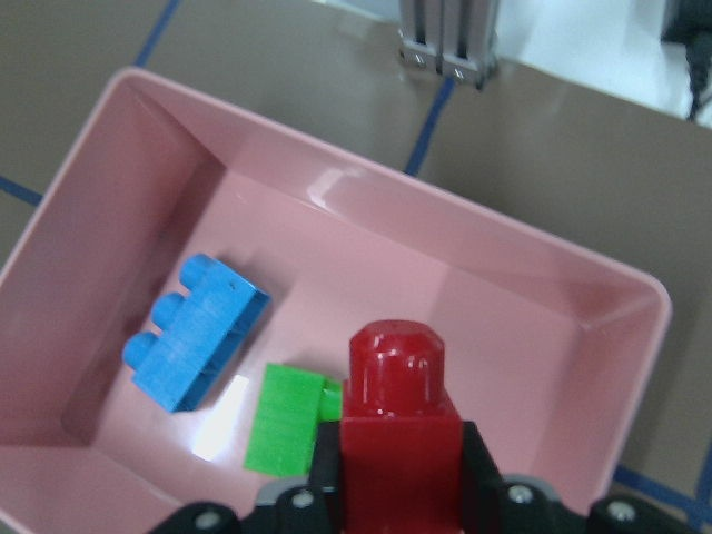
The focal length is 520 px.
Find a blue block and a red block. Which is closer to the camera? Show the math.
Blue block: at (206, 323), depth ≈ 33.5 cm
Red block: at (402, 423), depth ≈ 13.7 cm
Comparison: 13.7 < 33.5
Closer: red block
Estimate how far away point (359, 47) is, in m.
0.402
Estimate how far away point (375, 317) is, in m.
0.353
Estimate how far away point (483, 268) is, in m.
0.327
